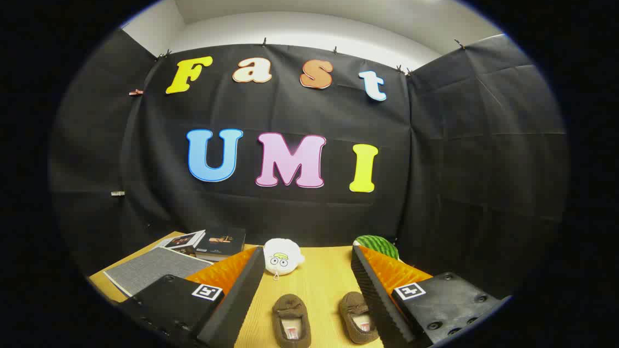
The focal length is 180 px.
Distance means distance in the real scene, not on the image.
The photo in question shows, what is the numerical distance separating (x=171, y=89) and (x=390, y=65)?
4.962ft

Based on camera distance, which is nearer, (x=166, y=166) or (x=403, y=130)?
(x=166, y=166)

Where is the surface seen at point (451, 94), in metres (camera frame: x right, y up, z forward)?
(0.824, 0.532, 0.700)

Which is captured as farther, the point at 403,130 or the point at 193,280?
the point at 403,130

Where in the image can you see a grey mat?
(150,272)

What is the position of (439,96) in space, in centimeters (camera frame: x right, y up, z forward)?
(79.4, 55.3, 79.1)

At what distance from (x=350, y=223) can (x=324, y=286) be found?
0.569 metres

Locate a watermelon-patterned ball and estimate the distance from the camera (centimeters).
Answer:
(377, 245), 55.4 centimeters

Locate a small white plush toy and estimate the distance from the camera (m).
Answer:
[282,256], 0.547 m

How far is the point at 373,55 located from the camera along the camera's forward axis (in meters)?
0.990

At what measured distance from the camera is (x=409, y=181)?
1.055 m

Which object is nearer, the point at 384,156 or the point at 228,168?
the point at 228,168

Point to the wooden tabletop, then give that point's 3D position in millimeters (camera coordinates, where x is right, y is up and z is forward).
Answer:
(317, 283), at (28, -413, 490)

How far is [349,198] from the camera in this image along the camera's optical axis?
0.995 metres

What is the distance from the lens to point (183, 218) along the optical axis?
31.77 inches

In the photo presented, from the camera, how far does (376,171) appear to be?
3.347 feet

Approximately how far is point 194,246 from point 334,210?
2.407 ft

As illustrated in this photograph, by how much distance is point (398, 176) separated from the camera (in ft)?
3.462

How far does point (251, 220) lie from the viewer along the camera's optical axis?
2.923 feet

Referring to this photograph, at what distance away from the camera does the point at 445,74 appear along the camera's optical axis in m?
0.693

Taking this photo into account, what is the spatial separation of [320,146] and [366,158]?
28.2 centimetres
